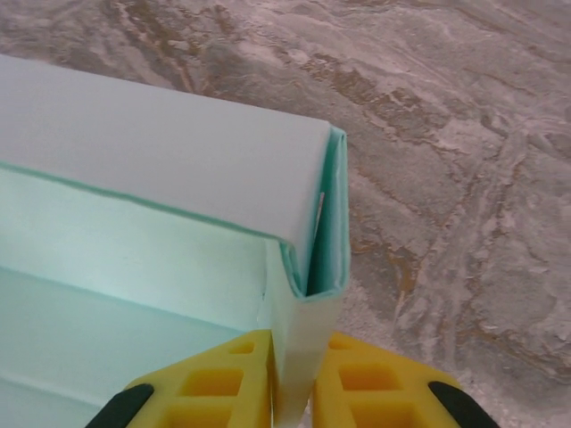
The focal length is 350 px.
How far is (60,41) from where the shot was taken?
0.260 m

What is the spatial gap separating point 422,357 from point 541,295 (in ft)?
0.327

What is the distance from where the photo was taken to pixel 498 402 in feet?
0.720

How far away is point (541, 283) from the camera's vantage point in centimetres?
24.5

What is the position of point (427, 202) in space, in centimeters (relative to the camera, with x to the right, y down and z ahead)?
(10.3, -0.8, 25.3)

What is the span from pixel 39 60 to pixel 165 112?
0.785ft

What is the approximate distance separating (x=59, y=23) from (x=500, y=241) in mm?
369

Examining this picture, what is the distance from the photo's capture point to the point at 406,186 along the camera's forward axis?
0.837 feet

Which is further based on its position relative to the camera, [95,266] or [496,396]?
[496,396]

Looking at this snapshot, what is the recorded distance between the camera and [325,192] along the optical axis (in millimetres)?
87

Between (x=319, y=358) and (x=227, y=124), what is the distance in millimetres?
59

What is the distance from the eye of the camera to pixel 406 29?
0.297 metres

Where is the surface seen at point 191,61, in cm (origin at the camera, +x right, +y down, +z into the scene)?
(-7.3, -11.7, 26.7)

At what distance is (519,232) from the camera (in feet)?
0.834

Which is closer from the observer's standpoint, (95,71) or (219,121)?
(219,121)

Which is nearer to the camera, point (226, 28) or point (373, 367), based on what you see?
point (373, 367)

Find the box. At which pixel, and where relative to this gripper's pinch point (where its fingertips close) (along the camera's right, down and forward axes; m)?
[161, 152], offset (-0.030, -0.050, -0.012)

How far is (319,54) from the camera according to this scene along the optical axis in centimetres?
28.1
